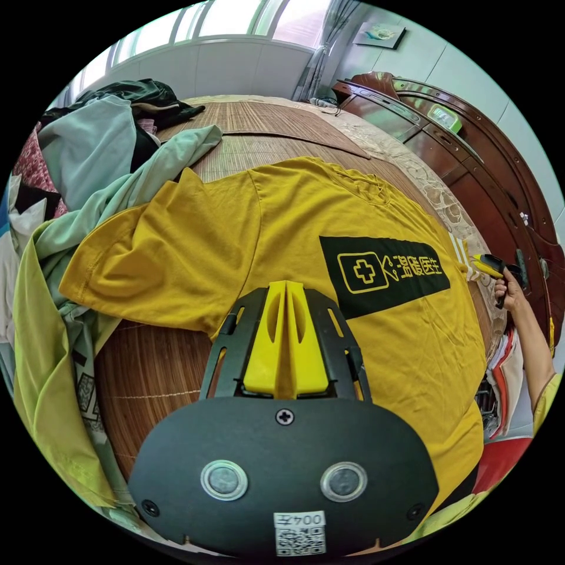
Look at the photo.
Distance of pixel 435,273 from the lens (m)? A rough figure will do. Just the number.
0.33
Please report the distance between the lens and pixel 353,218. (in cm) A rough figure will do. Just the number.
31
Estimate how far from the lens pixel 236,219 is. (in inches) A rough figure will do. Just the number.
10
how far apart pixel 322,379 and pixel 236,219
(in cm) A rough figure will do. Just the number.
25
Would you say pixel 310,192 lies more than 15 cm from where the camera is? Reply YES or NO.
YES
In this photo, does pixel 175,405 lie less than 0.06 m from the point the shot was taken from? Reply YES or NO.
NO
